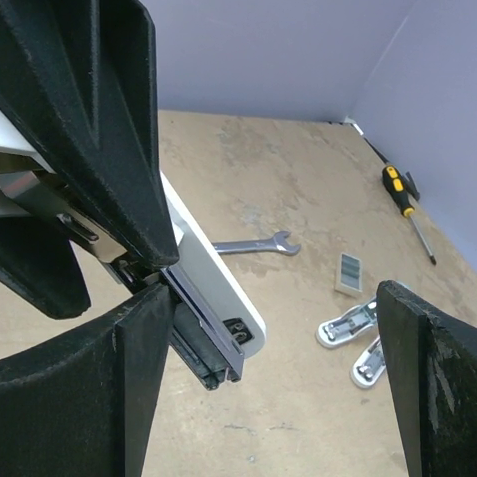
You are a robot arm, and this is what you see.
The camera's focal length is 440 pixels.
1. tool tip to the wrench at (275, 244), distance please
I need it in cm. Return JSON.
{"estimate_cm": 37.8}
